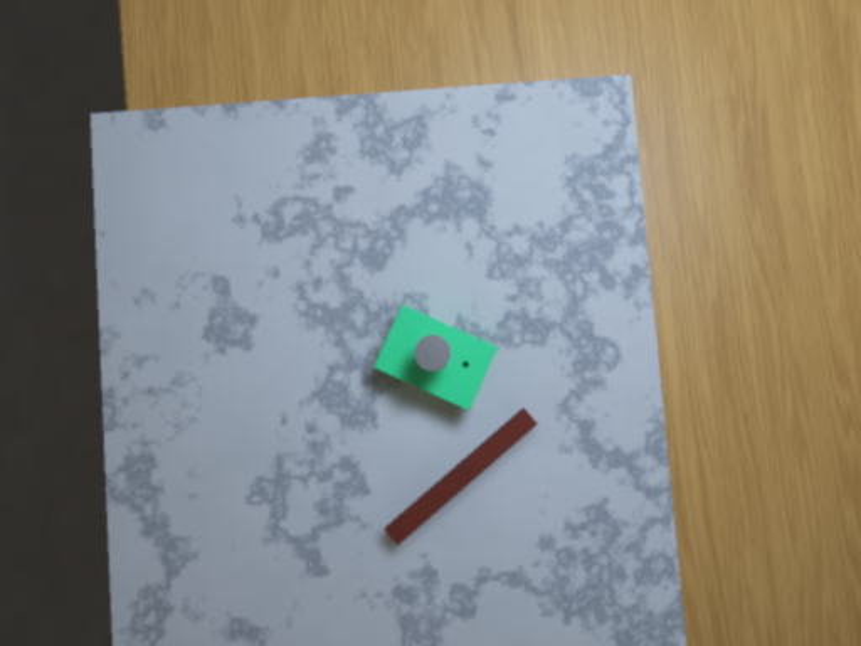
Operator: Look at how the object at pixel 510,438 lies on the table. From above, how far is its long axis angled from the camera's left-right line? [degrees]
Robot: 41
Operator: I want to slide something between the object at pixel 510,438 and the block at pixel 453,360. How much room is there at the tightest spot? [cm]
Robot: 2
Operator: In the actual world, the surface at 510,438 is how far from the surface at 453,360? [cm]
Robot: 6
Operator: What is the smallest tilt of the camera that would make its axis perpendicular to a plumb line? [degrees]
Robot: 85
